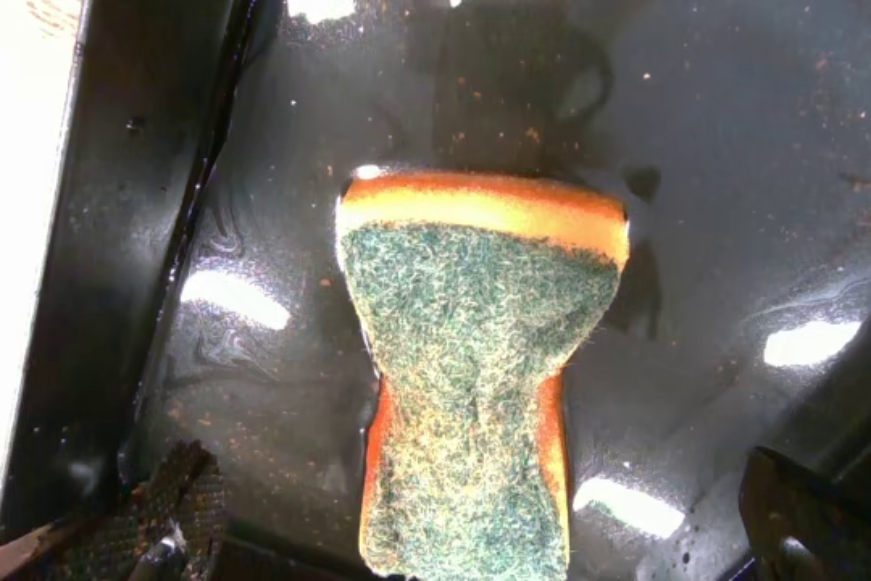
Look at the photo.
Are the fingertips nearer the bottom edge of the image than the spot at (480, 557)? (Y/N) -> N
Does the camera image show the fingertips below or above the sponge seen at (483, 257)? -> below
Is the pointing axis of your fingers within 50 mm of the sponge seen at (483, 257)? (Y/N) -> Y
